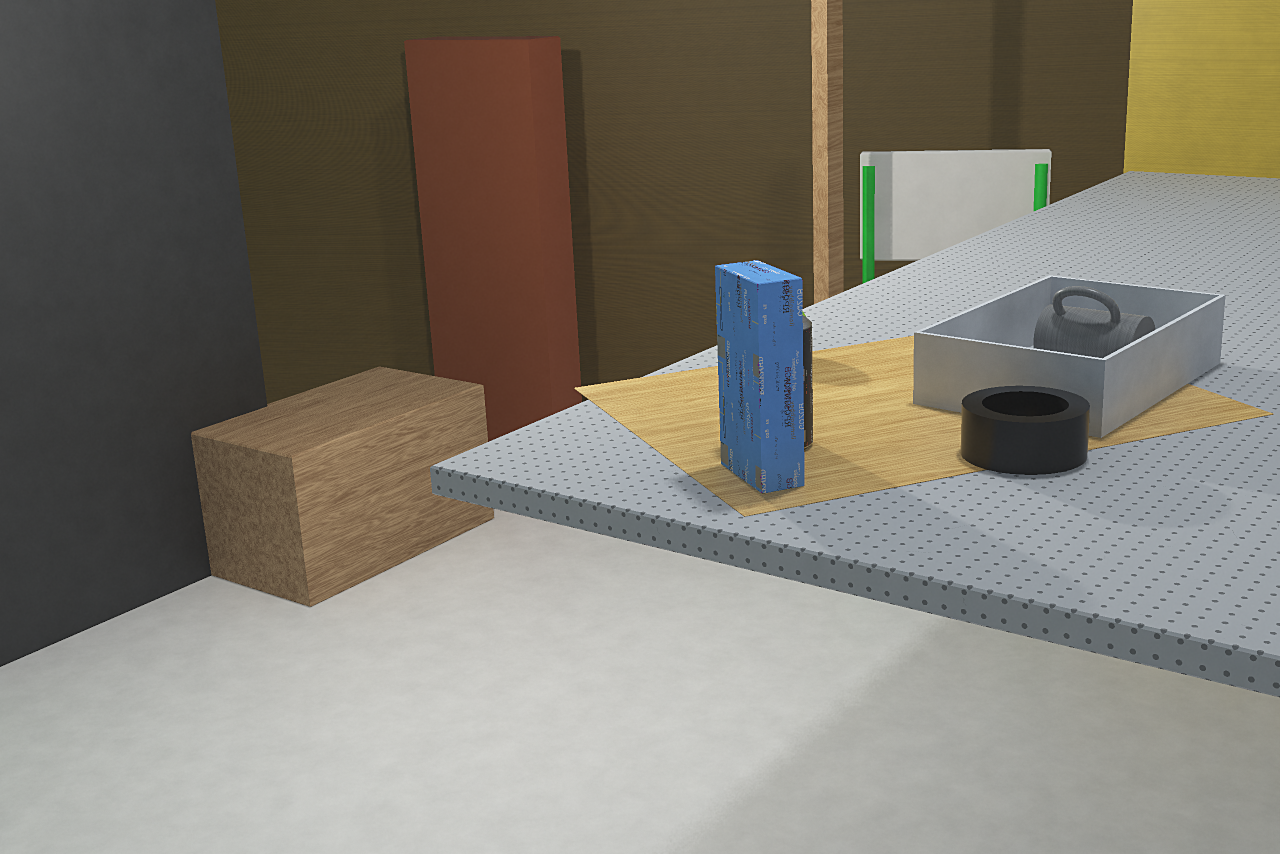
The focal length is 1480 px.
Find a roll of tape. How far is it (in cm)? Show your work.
Position in the image: (1025, 435)
Edges: (961, 430), (1088, 430)
Size in pixels = 1088 - 961 = 127 px
Actual size: about 10.9 cm
Depth = focal length * actual size / size in pixels = 1480 * 10.9 / 127 = 127.0 cm
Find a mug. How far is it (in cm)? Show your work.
Position in the image: (1087, 326)
Edges: (1040, 314), (1152, 330)
Size in pixels = sqrt((1152 - 1040)^2 + (330 - 314)^2) = 113 px
Actual size: about 11.5 cm
Depth = focal length * actual size / size in pixels = 1480 * 11.5 / 113 = 150.6 cm
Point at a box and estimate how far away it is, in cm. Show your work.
Position in the image: (761, 374)
Edges: (758, 261), (765, 492)
Size in pixels = sqrt((765 - 758)^2 + (492 - 261)^2) = 231 px
Actual size: about 19.9 cm
Depth = focal length * actual size / size in pixels = 1480 * 19.9 / 231 = 127.5 cm
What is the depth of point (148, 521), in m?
3.204
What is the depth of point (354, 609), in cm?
315.8
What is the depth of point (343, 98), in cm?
420.3
